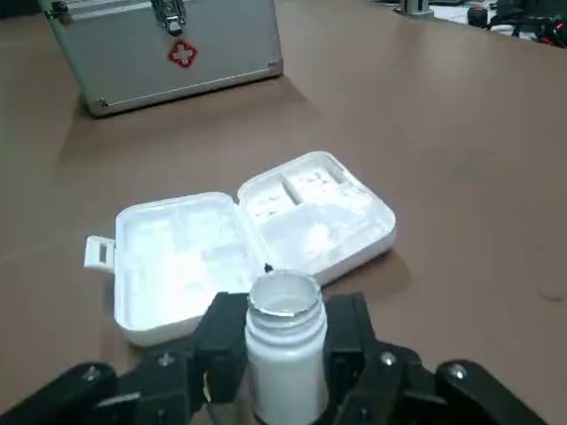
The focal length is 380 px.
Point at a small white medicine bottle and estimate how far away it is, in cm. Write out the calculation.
Location: (283, 347)
Endpoints: (247, 347), (323, 347)
Apparent size = 323 − 247 = 76 px
Actual size ≈ 2.4 cm
Depth = focal length × actual size / apparent size = 380 × 2.4 / 76 = 12.0 cm
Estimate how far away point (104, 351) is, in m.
0.194
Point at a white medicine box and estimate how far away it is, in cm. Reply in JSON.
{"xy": [247, 238], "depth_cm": 23.4}
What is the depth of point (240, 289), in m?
0.200
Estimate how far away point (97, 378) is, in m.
0.091
